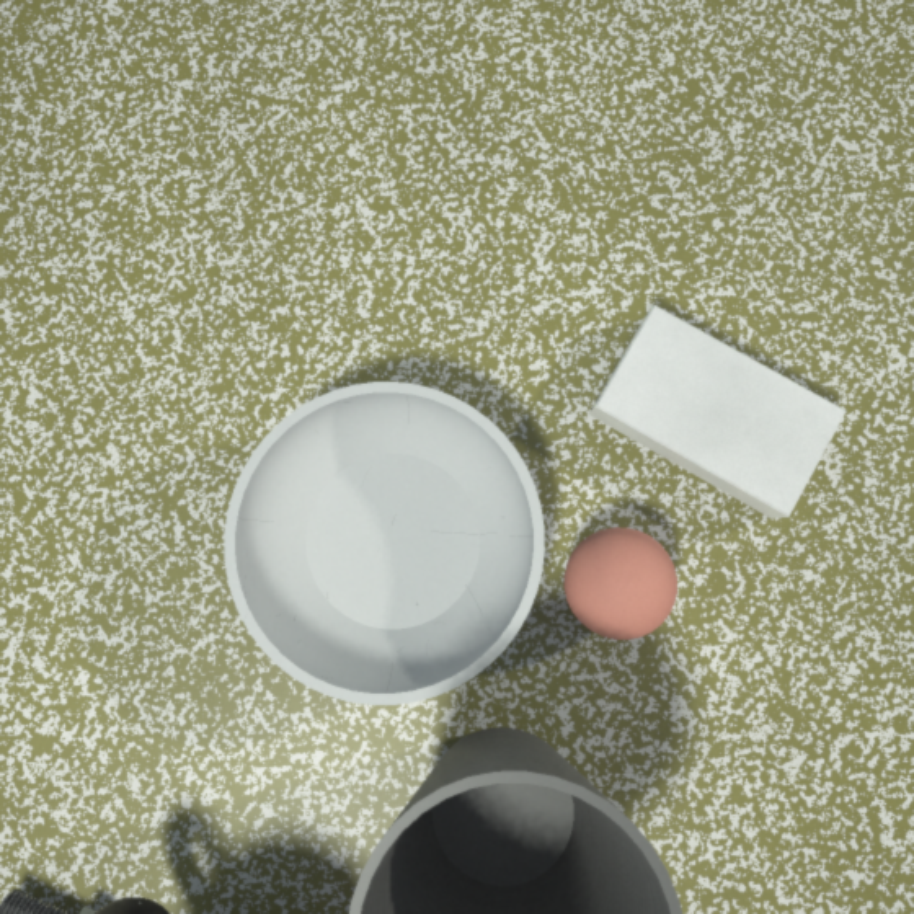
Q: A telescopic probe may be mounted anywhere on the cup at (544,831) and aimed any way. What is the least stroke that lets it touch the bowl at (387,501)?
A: ~0.8 inches.
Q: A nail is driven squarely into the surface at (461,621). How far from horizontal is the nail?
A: ~52 degrees.
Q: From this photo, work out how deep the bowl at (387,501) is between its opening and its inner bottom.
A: ~1.2 inches.
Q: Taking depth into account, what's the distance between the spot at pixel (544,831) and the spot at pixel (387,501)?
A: ~5.7 inches.
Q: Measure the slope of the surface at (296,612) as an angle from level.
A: ~45 degrees.
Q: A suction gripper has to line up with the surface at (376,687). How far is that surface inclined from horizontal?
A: ~77 degrees.
